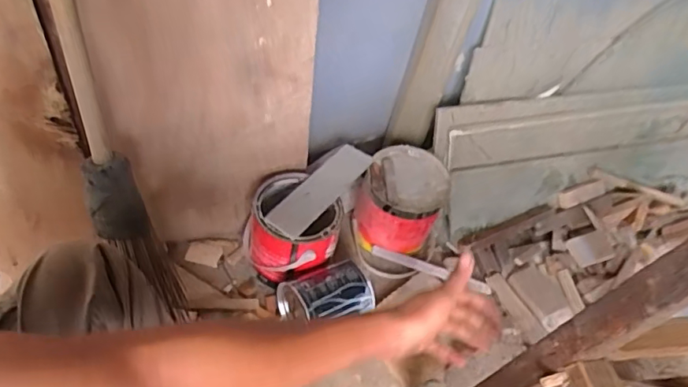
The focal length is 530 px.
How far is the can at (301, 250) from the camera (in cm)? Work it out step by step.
Edges: (275, 173), (275, 286)
Physical span ≈ 19.6 cm
Span in the image = 286 - 173 = 113 px
Depth = focal length · physical span / span in the image = 530 · 19.6 / 113 = 91.9 cm
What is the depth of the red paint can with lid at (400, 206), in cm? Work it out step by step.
Edges: (403, 144), (403, 253)
Physical span ≈ 20.5 cm
Span in the image = 253 - 144 = 109 px
Depth = focal length · physical span / span in the image = 530 · 20.5 / 109 = 99.7 cm
